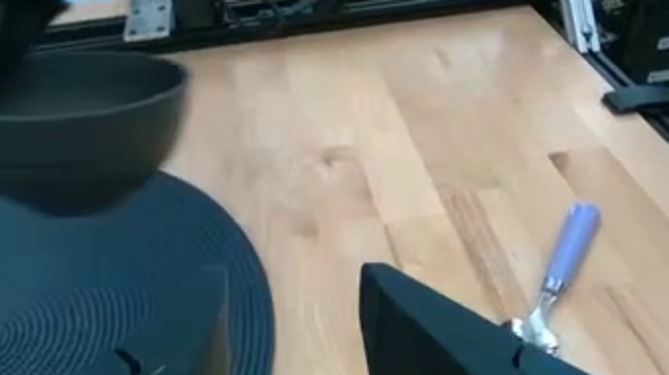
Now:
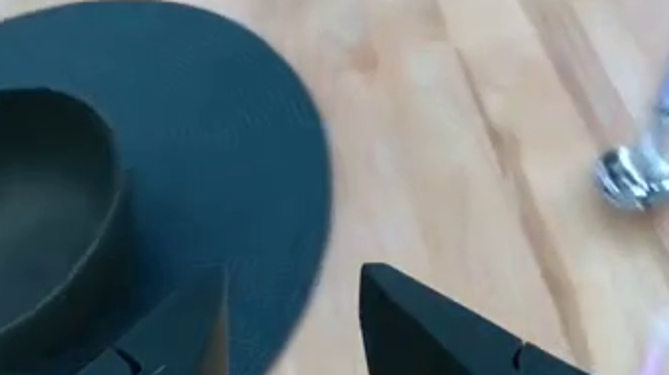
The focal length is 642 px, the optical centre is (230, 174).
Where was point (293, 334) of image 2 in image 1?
out of view
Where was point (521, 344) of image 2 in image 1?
on the gripper
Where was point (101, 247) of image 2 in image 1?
out of view
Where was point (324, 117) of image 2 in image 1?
[271, 278]
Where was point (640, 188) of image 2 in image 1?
hidden
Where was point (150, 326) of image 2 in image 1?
on the gripper
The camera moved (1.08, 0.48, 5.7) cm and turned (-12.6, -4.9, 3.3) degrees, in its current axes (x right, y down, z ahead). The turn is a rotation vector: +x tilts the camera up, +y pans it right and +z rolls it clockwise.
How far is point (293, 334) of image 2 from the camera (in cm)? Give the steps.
In image 1: out of view, so can't triangulate
Depth by eye ≈ 28.9 cm
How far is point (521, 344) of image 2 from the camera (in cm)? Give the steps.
In image 1: it moves with the camera, so can't triangulate
Depth by eye ≈ 7.5 cm
